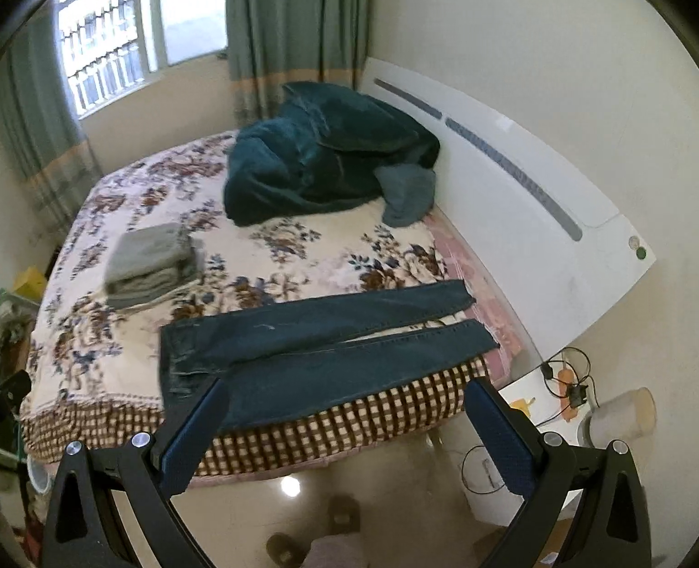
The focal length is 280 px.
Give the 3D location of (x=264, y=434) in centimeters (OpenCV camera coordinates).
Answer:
(-16.3, 28.6, 45.9)

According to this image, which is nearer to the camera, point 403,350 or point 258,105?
point 403,350

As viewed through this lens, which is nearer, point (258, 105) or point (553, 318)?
point (553, 318)

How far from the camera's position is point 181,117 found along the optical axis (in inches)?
50.41

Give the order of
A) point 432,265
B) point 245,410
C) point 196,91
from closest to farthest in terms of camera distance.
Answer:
point 245,410
point 432,265
point 196,91

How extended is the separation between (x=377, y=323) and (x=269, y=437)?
13.56 inches

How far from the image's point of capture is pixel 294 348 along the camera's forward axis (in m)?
0.577

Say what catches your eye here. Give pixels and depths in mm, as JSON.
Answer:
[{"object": "hems", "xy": [477, 321], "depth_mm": 668}]

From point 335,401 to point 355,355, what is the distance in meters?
0.112

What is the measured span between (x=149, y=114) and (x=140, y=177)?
22.24 inches

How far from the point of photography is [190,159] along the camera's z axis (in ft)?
3.606

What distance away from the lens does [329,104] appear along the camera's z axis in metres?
0.817

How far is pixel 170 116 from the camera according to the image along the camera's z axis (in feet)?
4.065

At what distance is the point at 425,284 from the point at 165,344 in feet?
2.226

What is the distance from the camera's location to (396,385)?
54.4 cm

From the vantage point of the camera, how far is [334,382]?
1.757 ft

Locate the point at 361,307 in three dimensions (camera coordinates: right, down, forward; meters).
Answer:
(0.029, 0.057, 0.661)

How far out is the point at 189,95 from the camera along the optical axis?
119.2 centimetres
